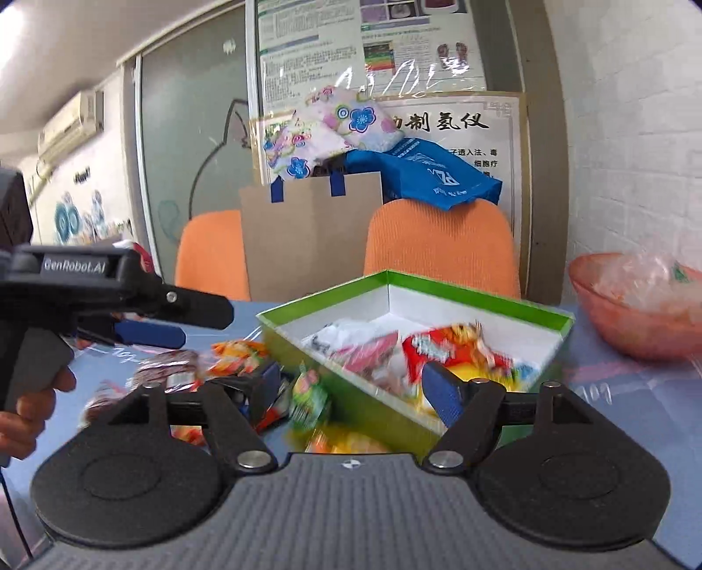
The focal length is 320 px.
1. Which is the closer of the two, the surface at (631,280) or the surface at (169,193)?
surface at (631,280)
2. Which is the closer of the two, the surface at (255,453) or the surface at (173,48)?
surface at (255,453)
3. Which is the closer of the two, the surface at (318,86) or the surface at (223,156)?
surface at (318,86)
4. Using depth, how far is the surface at (169,193) from the surface at (223,156)? Use centimetres. Number only.
36.7
5. Where along the depth axis is the surface at (225,272), counting from the camera? Use centimetres. Number only.
100.1
6. Estimate, in the real 3D scene, the distance from the surface at (318,86) to the surface at (631,280). Use centimetres. Number only.
105.8
7. what's the real distance the surface at (173,48) to the surface at (225,272)
Use centimetres. Number only.
114.3
